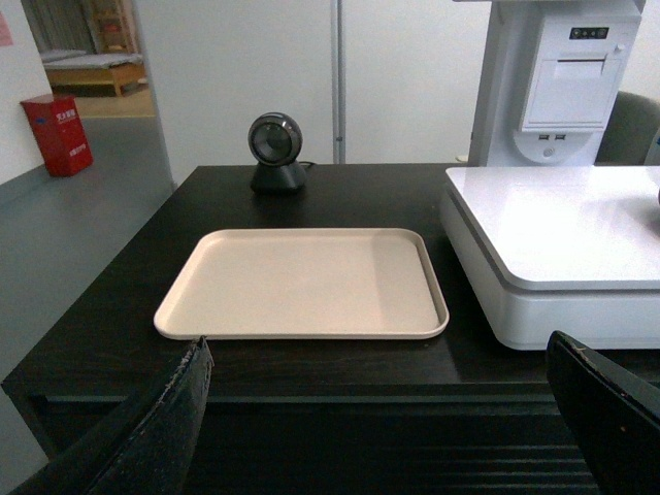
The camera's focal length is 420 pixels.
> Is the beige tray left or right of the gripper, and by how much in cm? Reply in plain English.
Looks like 8.5 cm to the left.
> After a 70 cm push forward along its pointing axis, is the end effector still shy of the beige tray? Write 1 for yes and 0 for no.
0
